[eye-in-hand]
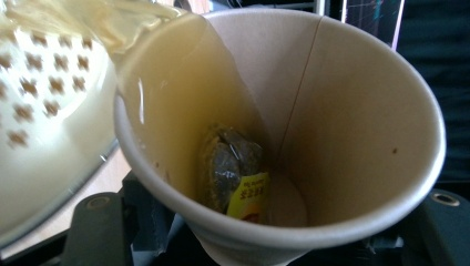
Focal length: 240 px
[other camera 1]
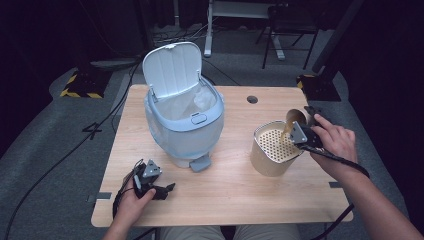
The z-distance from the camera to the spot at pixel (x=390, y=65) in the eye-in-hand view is 77 millimeters.
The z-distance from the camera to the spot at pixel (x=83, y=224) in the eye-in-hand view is 58 millimeters.
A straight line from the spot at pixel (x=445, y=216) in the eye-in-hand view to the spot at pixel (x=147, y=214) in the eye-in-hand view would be 77 millimeters long.
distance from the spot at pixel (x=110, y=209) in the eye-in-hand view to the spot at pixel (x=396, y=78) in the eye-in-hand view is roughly 92 millimeters
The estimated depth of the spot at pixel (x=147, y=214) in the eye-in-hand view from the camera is 70 millimeters.
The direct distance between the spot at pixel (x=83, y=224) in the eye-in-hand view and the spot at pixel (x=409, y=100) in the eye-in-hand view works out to 94 millimeters.
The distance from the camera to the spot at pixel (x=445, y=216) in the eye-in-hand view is 58 millimeters.
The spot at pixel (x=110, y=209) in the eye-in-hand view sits 63 millimeters from the camera.
